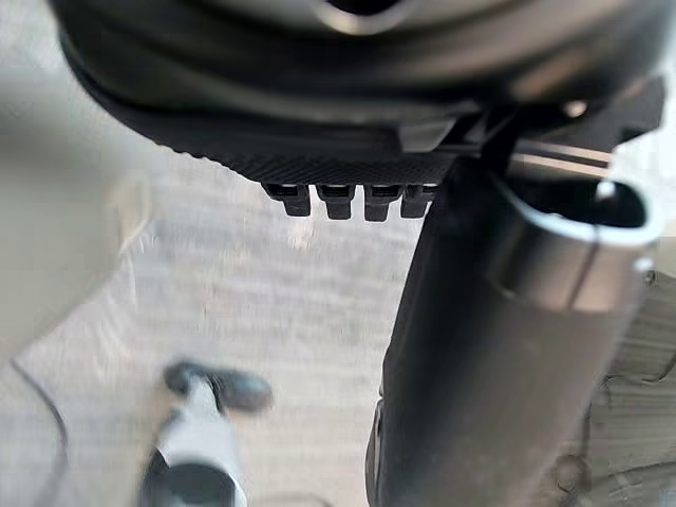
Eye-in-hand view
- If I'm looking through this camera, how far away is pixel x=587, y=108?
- Pixel x=587, y=108 sits about 0.041 metres away.
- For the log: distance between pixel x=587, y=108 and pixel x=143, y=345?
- Around 0.641 metres, point to point.
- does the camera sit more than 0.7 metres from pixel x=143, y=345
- No.
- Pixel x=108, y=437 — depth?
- Estimated at 0.523 metres.
